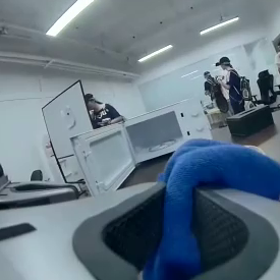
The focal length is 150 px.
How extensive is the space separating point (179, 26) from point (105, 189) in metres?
5.489

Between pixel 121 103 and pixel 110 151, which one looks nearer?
pixel 110 151

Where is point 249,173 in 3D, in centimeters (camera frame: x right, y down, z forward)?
(7.6, 2.7, 9.2)

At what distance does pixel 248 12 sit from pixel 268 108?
5729 mm

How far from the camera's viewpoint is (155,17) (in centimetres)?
360.1

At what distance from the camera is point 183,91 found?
5.083 meters

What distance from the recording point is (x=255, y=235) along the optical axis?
0.047 metres

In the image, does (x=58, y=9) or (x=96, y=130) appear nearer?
(x=96, y=130)

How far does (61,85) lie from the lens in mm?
3775

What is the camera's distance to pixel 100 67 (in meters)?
4.452

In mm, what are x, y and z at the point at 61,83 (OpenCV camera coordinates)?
(-2097, -1358, 3780)

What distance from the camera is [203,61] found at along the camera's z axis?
4501 millimetres

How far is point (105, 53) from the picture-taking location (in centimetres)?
477.9

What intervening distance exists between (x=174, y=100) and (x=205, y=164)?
5561 mm

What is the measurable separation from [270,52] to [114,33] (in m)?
5.221

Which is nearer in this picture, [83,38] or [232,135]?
[232,135]

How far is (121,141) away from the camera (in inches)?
31.85
